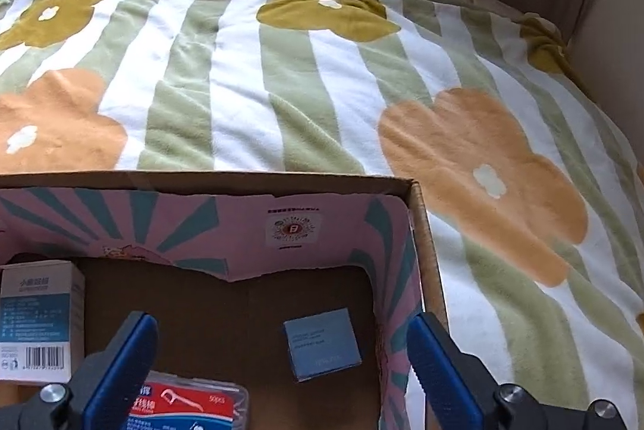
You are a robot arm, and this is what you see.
The real-world width of the small blue-grey box located at (321, 345) is close to 4 centimetres.
In camera coordinates, the floss-pick case located at (190, 417) has a depth of 18 centimetres.
Of the pair the striped blanket located at (220, 83) and the small blue-grey box located at (321, 345), the one farther out is the striped blanket.
